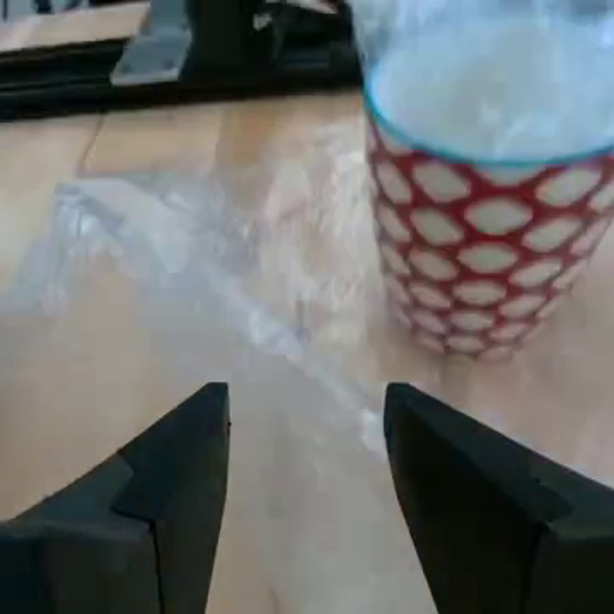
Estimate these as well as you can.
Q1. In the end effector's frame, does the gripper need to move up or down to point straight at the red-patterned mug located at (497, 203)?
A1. Shift up.

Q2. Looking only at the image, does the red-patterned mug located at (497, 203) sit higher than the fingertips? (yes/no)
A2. Yes.

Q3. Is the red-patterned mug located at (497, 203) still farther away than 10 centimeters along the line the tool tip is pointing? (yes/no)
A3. no

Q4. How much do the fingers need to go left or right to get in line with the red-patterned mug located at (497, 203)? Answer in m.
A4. Maybe 0.057 meters to the right.

